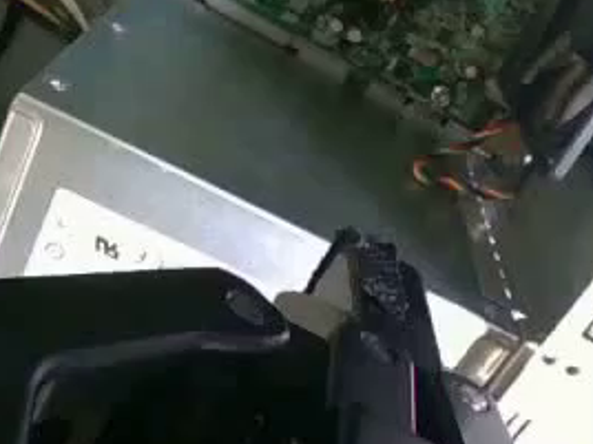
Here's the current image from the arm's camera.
Comparing point (224, 32) and point (363, 378), the smaller distance from the camera belongs to point (363, 378).
The depth of point (547, 43) is 265 mm.
Along the camera's viewing axis, point (525, 49) is 279 mm out.
The distance from the camera to point (456, 82) is 348 mm.
The image puts point (206, 102) at a depth of 261 mm.
Relative to the camera, point (388, 434) sits at a depth of 95 mm.
Point (525, 49) and point (547, 43) sit about 14 mm from each other.
